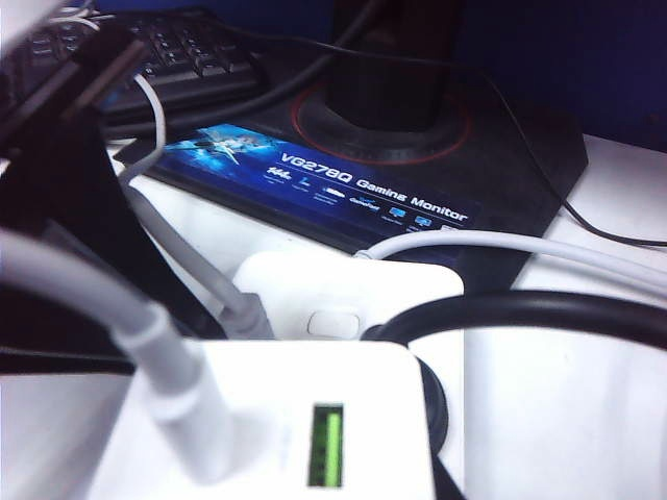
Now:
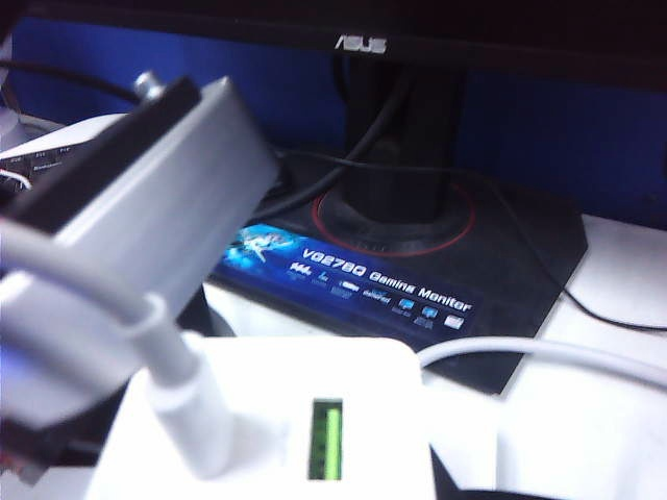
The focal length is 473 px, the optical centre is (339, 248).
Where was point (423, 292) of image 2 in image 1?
[416, 201]
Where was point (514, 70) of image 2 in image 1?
out of view
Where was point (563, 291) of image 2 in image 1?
[562, 205]
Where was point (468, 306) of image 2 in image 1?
[464, 216]
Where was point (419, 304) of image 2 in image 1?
[411, 213]
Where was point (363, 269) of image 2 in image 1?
[348, 176]
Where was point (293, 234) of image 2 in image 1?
[269, 138]
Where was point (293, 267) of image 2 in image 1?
[270, 171]
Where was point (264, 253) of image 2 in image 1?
[237, 155]
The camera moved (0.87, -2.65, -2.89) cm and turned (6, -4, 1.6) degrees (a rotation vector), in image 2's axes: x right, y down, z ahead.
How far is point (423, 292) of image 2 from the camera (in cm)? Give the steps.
Same point in image 1: (416, 201)
Lens distortion: small
With the camera's turn undone = (416, 201) rotated by (-6, 4, -1.6) degrees = (449, 248)
Disparity in y = 248 - 292 = -44 px
Pixels from centre = 248 - 248 = 0 px
Depth = (focal length * move down - pixels from centre * move ahead) / disparity = (473 * (-2.65) - 0 * (-2.89)) / (-44) = (-1253.45 - 0) / (-44) = -1253.45 / (-44) = 28.5 cm
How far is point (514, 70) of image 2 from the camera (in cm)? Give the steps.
Same point in image 1: out of view, so can't triangulate
Estimated depth ≈ 22.3 cm
